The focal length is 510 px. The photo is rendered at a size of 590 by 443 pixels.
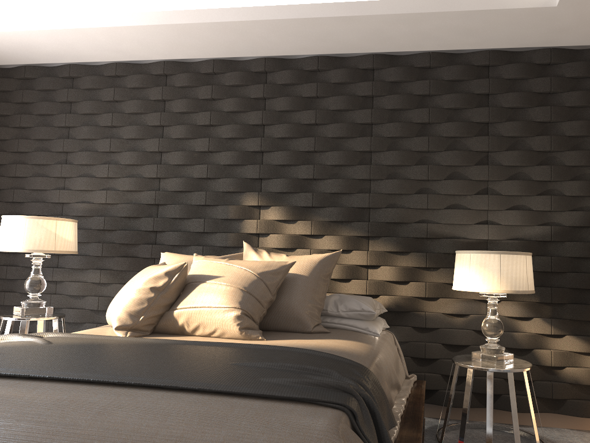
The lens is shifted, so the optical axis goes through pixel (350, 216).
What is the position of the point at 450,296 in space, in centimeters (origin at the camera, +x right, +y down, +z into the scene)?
(67, 53, 339)

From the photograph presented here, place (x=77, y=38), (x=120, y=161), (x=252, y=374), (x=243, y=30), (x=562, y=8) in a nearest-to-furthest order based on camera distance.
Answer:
(x=252, y=374)
(x=562, y=8)
(x=243, y=30)
(x=77, y=38)
(x=120, y=161)

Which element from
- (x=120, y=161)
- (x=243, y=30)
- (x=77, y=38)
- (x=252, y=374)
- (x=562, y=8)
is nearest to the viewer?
(x=252, y=374)

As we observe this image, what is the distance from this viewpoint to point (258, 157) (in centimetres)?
370

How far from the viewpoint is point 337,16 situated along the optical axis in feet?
10.1

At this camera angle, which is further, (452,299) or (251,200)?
(251,200)

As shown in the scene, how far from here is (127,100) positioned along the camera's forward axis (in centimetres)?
389

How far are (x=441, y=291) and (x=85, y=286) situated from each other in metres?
2.63

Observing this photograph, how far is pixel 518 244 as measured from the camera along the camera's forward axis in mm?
3315

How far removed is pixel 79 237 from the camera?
3827 millimetres

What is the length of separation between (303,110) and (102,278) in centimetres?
195

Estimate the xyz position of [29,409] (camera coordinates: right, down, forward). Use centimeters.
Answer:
(-95, 57, 150)

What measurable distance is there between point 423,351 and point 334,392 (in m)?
1.80

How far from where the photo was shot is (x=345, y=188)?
354cm

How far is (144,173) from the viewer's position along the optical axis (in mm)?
3820

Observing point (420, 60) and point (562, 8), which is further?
point (420, 60)

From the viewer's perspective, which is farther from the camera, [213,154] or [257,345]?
[213,154]

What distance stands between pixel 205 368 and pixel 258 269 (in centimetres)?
95

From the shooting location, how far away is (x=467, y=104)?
3.46 metres

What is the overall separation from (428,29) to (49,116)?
3007 millimetres

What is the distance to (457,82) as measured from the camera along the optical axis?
352cm

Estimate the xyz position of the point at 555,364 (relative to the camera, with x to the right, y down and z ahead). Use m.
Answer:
(1.30, 0.94, 3.22)

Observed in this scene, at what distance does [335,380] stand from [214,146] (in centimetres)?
244
